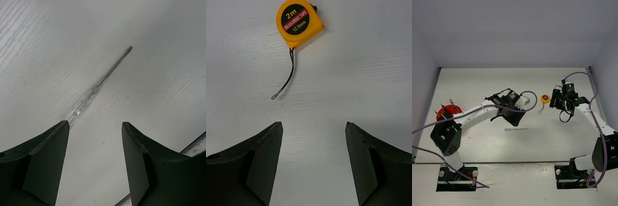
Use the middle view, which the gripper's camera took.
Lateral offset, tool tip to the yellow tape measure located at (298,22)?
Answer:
0.021 m to the left
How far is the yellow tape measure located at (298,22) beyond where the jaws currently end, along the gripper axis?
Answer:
0.145 m
